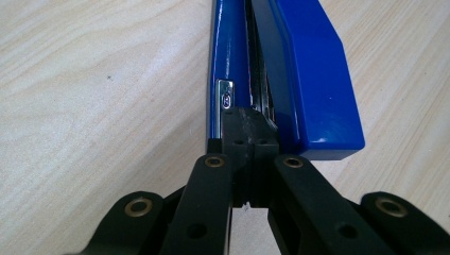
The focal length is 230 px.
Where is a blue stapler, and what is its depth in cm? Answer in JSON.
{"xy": [293, 61], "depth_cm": 8.6}
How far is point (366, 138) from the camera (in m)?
0.150
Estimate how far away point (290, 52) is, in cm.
8.8
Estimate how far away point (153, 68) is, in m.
0.128
